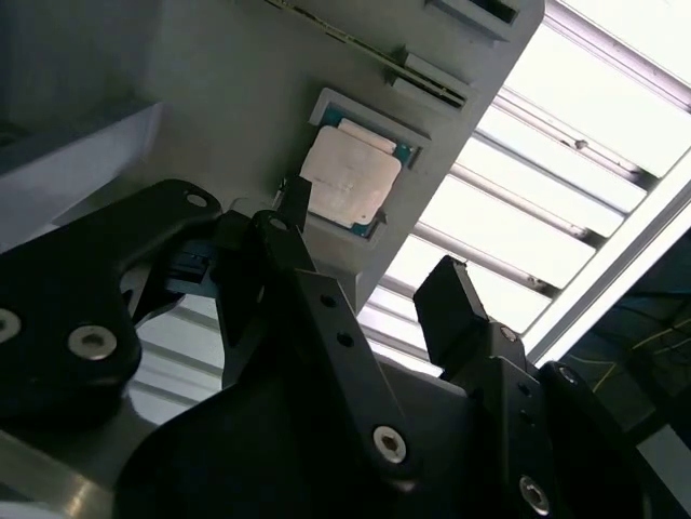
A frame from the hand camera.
> How far is the surface at <491, 364> from me, looking through this camera?
9.8 cm
> What's the distance from my viewpoint to the surface at <402, 360>?
29.3 cm
> Not the pixel distance, the real one: how far is the surface at <578, 183> from the surface at <370, 327>?
14.7 cm
